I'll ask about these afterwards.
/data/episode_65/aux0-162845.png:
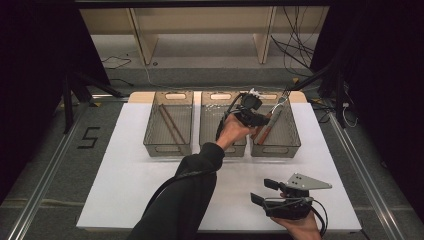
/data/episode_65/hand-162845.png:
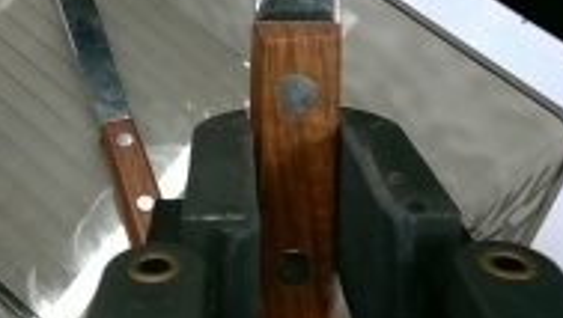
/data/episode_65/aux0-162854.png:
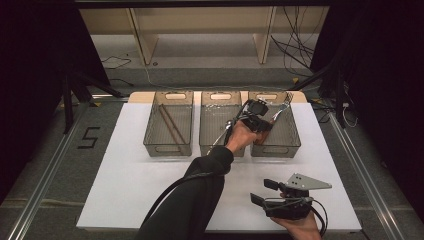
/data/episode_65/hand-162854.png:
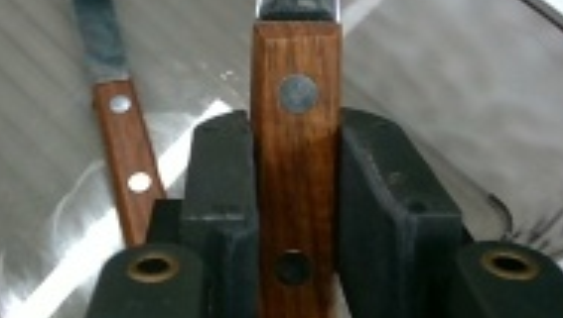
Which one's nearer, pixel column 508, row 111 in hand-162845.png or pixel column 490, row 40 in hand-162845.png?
pixel column 508, row 111 in hand-162845.png
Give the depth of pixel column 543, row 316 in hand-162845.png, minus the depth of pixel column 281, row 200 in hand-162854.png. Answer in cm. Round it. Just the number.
-3
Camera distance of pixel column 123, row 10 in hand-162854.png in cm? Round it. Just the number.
23
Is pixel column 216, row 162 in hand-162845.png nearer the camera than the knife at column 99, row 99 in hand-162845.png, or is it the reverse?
pixel column 216, row 162 in hand-162845.png
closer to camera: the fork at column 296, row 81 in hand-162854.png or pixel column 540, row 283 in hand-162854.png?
pixel column 540, row 283 in hand-162854.png
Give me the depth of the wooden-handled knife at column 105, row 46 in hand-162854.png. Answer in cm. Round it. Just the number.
22
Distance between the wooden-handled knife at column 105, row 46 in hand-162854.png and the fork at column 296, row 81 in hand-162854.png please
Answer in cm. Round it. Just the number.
14
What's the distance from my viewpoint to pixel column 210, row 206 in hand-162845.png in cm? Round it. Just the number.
8
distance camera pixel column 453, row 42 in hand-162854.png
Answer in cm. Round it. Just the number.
20
